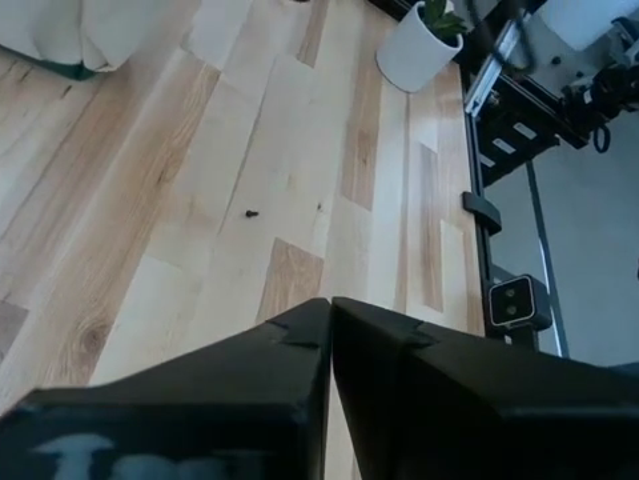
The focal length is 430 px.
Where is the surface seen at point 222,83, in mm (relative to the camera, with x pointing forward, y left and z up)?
(387, 88, 142)

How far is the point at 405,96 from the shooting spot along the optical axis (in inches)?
21.50

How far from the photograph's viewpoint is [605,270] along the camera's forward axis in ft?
7.659

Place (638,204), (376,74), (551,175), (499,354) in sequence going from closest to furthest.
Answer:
(499,354) < (376,74) < (551,175) < (638,204)

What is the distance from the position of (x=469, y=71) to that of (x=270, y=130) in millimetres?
422

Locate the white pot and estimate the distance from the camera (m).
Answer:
[416,48], 0.514 m

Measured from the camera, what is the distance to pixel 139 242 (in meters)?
0.279

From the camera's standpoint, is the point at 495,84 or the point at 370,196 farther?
the point at 495,84

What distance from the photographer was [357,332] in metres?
0.085

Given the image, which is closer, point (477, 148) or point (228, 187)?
point (228, 187)

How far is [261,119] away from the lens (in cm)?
39.2

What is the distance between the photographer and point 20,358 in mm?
216

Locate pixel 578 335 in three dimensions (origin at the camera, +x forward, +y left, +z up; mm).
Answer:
(1933, -1124, -415)

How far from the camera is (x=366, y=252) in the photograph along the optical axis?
1.274 ft

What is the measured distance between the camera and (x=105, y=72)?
32.4cm

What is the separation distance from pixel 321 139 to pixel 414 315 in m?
0.188

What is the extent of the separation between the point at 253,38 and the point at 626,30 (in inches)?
131.98

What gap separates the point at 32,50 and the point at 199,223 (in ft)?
0.534
